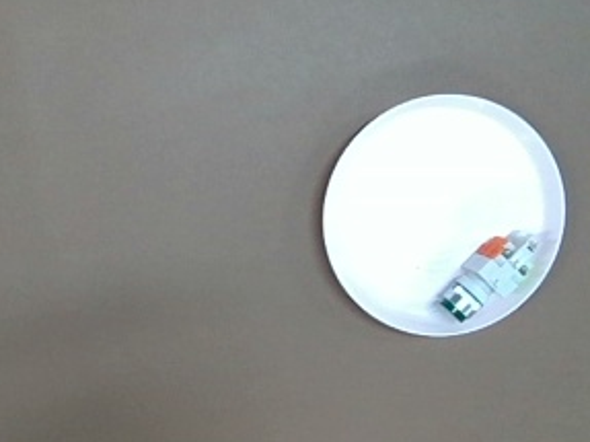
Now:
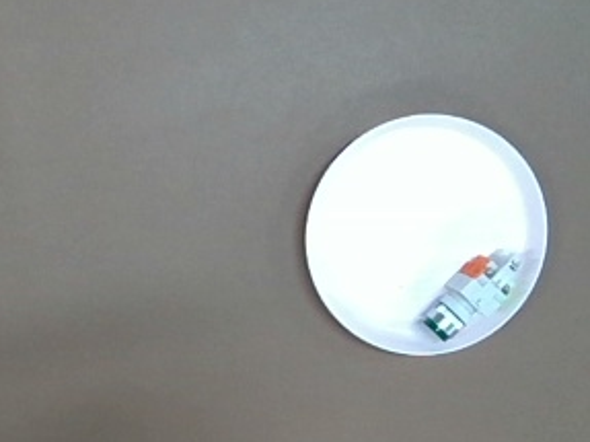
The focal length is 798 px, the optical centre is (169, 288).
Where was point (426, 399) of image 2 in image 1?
[442, 381]
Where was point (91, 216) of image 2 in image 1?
[107, 197]
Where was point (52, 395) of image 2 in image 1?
[67, 377]
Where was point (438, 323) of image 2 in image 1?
[455, 304]
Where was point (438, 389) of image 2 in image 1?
[454, 370]
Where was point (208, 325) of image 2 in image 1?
[224, 307]
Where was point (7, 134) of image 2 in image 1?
[22, 115]
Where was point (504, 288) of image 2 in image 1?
[522, 269]
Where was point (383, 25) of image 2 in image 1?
[401, 4]
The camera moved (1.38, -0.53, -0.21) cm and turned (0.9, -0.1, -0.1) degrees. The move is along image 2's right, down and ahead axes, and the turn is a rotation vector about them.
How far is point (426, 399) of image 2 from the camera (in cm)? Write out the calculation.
Same point in image 1: (442, 381)
Lens distortion: small
With the camera's turn undone = (442, 381) rotated by (-0.9, 0.1, 0.1) degrees = (444, 394)
Parallax in x = 444 − 426 = 18 px
Pixels from centre = 444 − 169 = 275 px
Depth = (focal length × move right − pixels from centre × move ahead) ÷ parallax = (798 × 1.38 − 275 × (-0.21)) ÷ 18 = (1101.24 − (-57.75)) ÷ 18 = 1158.99 ÷ 18 = 64.4 cm
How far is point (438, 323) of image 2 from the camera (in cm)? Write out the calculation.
Same point in image 1: (455, 304)
Lens distortion: small
With the camera's turn undone = (455, 304) rotated by (-0.9, 0.1, 0.1) degrees = (457, 317)
Parallax in x = 457 − 438 = 19 px
Pixels from centre = 457 − 169 = 288 px
Depth = (focal length × move right − pixels from centre × move ahead) ÷ parallax = (798 × 1.38 − 288 × (-0.21)) ÷ 19 = (1101.24 − (-60.48)) ÷ 19 = 1161.72 ÷ 19 = 61.1 cm
